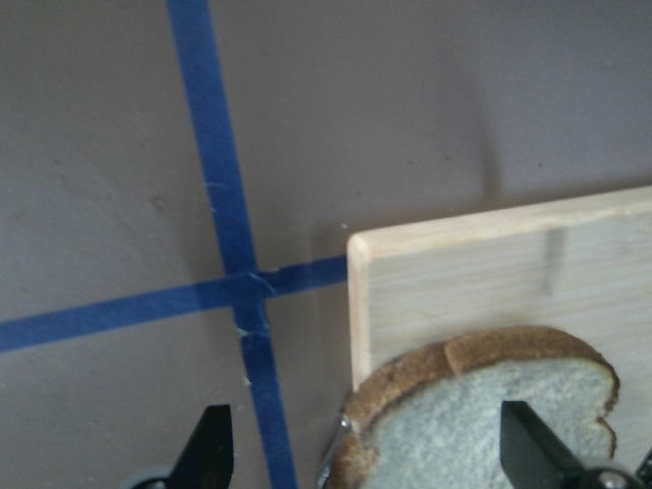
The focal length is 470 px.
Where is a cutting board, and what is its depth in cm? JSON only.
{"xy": [564, 265], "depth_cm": 15.1}
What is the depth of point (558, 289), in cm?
15.4
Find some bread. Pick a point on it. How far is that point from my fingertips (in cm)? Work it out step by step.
Where the fingertips would meet: pixel (362, 415), depth ≈ 16.0 cm
Bread: pixel (424, 415), depth ≈ 14.5 cm
Forward = object depth - fingertip depth = 14.5 - 16.0 = -1.5 cm
Right of the fingertips ≈ 1.8 cm
Down from the fingertips ≈ -0.5 cm
Distance = √(forward² + right² + down²) = √((-1.5)² + 1.8² + (-0.5)²) = 2.4 cm
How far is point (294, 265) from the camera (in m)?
0.147
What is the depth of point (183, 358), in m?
0.151
